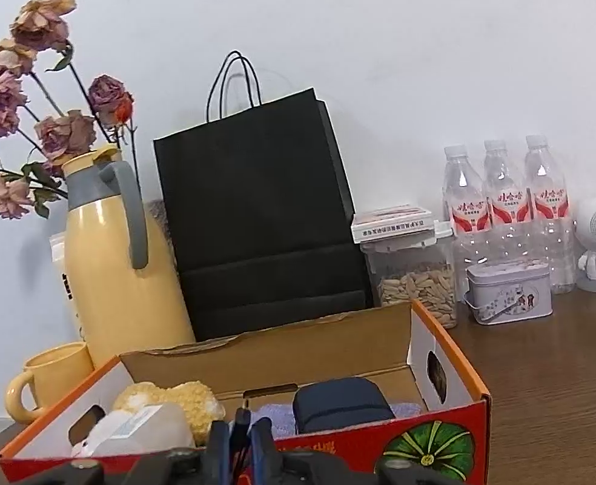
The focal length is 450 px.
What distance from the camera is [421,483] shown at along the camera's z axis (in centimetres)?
7.8

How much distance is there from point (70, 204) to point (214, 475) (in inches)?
20.13

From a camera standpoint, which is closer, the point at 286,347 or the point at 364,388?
the point at 364,388

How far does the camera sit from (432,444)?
0.216m

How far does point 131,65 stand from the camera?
71.6cm

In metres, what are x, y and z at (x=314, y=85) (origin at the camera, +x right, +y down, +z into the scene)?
(0.029, -0.242, 0.664)

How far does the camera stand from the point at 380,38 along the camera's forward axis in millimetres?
630

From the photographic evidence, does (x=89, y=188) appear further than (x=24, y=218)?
No

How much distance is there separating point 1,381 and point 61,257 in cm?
58.8

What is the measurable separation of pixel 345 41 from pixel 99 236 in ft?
1.492

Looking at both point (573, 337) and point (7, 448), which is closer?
point (7, 448)

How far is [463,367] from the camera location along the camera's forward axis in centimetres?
26.0

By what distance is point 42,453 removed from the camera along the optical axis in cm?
28.0

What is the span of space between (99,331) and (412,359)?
360 millimetres

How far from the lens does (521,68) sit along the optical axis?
589 mm

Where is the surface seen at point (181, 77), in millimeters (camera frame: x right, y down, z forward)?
(-183, -282, 702)

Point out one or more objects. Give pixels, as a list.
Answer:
- thin black cable [240,431]

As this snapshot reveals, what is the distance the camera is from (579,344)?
0.399 meters
